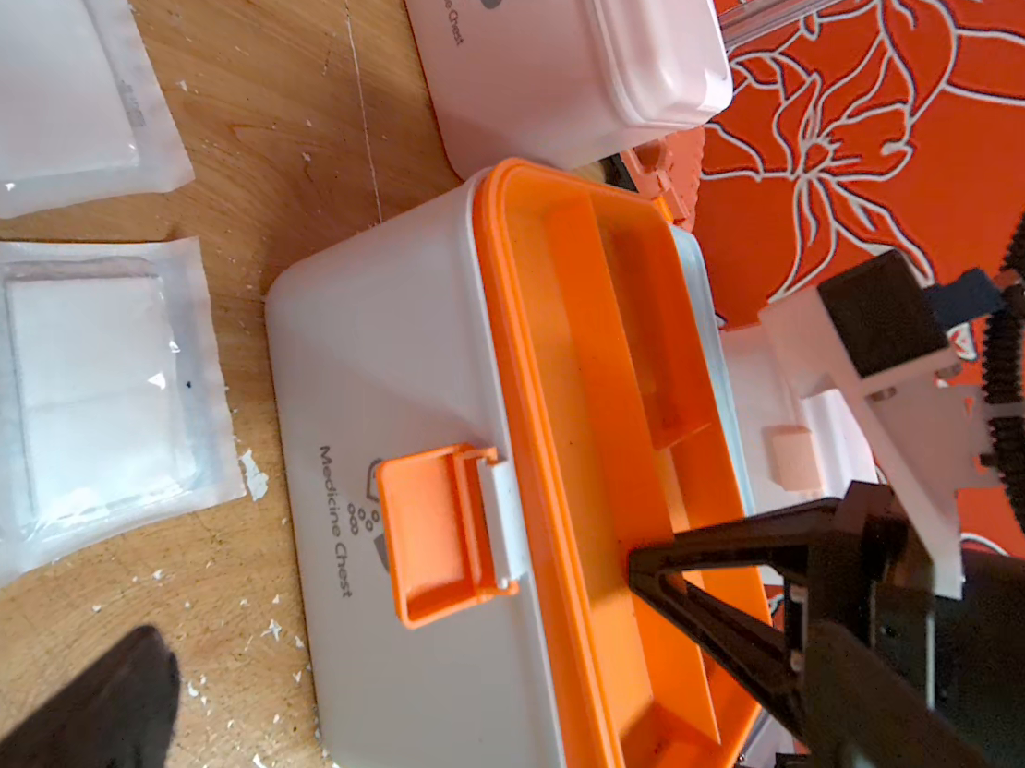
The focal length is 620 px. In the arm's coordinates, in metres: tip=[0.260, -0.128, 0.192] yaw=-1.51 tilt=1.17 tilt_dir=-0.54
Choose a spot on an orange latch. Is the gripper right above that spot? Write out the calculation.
Orange latch: pixel (428, 486)
Spot straight below the gripper: (45, 619)
Offset right in the picture ≈ 0.056 m
Offset up in the picture ≈ 0.035 m
Picture right, in the arm's axes = (cos(yaw), sin(yaw)) = (cos(-1.51), sin(-1.51)) = (0.061, -0.998)
Picture up, in the arm's axes = (-sin(yaw), cos(yaw)) = (0.998, 0.061)
Move = offset right × picture right + offset up × picture up = 0.056 × (0.061, -0.998) + 0.035 × (0.998, 0.061) = (0.038, -0.054) m
New position = tip + move = (0.260, -0.128) + (0.038, -0.054) = (0.298, -0.182) m
Length of the move = √(0.038² + (-0.054)²) = 0.066 m
Lined up (within 0.02 m)? 0.066 ≥ 0.02, so no
